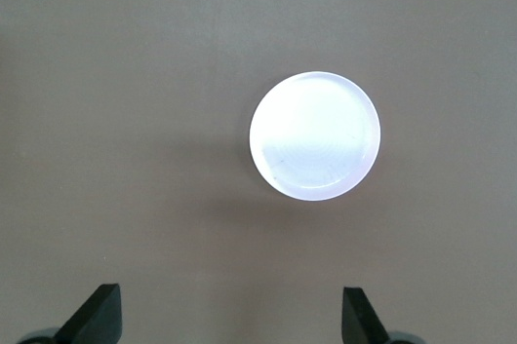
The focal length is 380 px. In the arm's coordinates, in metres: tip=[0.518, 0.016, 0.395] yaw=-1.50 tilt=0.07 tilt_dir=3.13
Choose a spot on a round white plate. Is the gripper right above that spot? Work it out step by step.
Round white plate: at (314, 134)
Where the gripper would land: (251, 150)
Error right in the image ≈ 0.091 m
Error up in the image ≈ 0.020 m
Image right, in the arm's axes = (cos(yaw), sin(yaw)) = (cos(-1.50), sin(-1.50)) = (0.071, -0.997)
Image up, in the arm's axes = (-sin(yaw), cos(yaw)) = (0.997, 0.071)
Move = error right × image right + error up × image up = 0.091 × (0.071, -0.997) + 0.020 × (0.997, 0.071) = (0.026, -0.089) m
New position = tip + move = (0.518, 0.016) + (0.026, -0.089) = (0.544, -0.073) m
Length of the move = √(0.026² + (-0.089)²) = 0.093 m
Lined up (within 0.02 m)? 0.093 ≥ 0.02, so no
